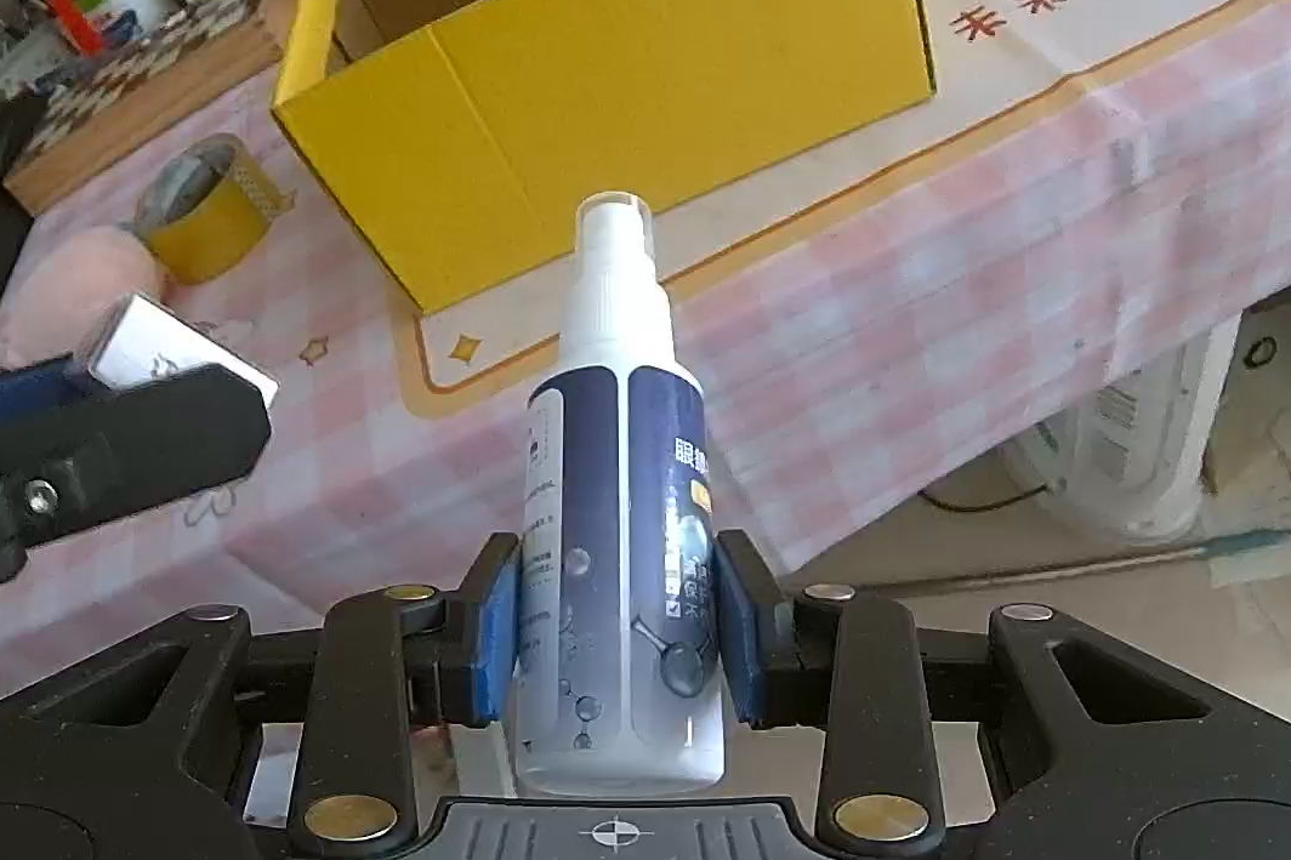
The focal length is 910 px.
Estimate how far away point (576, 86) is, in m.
0.318
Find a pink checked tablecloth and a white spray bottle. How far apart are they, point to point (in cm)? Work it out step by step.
Pink checked tablecloth: pixel (862, 300), depth: about 32.7 cm
White spray bottle: pixel (616, 540), depth: about 12.7 cm
Difference in the image plane: about 9.9 cm
Depth difference = 32.7 - 12.7 = 20.0 cm
Distance = sqrt(difference in the image plane^2 + depth difference^2) = sqrt(9.9^2 + 20.0^2) = 22.3 cm
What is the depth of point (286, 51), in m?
0.331
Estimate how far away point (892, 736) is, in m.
0.067
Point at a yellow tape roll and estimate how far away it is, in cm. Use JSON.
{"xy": [211, 212], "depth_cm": 45.3}
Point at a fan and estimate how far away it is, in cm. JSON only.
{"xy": [1136, 430], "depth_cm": 74.2}
